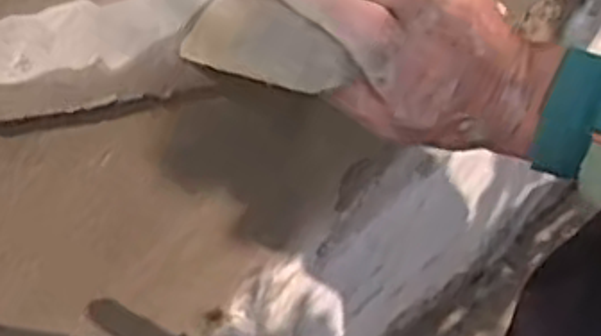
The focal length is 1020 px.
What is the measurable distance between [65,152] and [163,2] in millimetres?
100

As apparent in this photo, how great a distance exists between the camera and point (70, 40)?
1.255 feet

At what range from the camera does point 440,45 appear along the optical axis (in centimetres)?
50.2

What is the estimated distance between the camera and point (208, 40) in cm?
45.6

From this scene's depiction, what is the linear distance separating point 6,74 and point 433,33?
0.714 feet

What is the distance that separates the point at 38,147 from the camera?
44.8cm

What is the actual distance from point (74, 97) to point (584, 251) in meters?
0.21

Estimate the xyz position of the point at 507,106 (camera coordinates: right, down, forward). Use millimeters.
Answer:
(107, -32, 536)

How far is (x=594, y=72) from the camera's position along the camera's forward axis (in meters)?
0.54

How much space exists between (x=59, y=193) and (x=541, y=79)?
25.7cm

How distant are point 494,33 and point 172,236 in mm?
282

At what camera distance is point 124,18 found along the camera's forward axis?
40.2 cm

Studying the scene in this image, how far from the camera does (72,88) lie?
1.343 feet

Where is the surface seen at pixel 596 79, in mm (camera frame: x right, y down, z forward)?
(153, -46, 535)

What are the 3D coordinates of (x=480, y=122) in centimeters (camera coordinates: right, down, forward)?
(9.3, -2.4, 53.3)

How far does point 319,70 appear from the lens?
485 mm

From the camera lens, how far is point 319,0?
1.548ft
